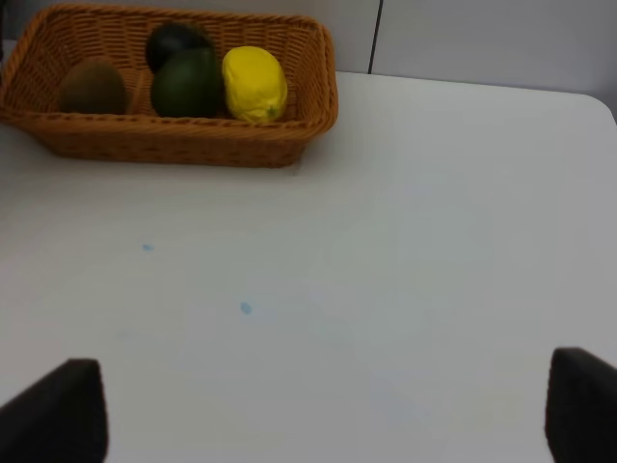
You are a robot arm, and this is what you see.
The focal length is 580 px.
> Find the distance between the brown kiwi near (93, 89) and pixel (62, 185). (Unit: mm)
91 millimetres
> Judging from the image, how far is pixel (404, 426) from pixel (277, 375), in mm?
94 millimetres
> Hey, which is nearer the camera, the brown kiwi near (93, 89) or pixel (277, 375)?
pixel (277, 375)
